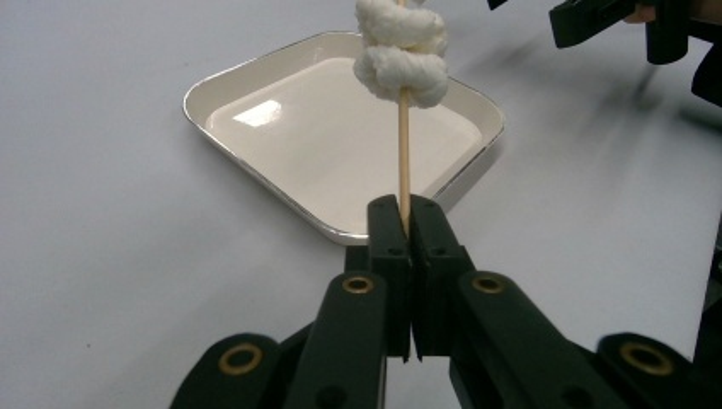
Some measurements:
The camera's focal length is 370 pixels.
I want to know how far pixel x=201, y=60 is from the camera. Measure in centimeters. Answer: 26.4cm
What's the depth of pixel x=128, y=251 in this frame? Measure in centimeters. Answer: 16.1cm
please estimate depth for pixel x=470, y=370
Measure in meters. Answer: 0.069m
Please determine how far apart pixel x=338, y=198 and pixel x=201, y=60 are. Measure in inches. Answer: 6.3in
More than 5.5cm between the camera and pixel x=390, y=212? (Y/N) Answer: Y
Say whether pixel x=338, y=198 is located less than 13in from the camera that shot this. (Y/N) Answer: Y
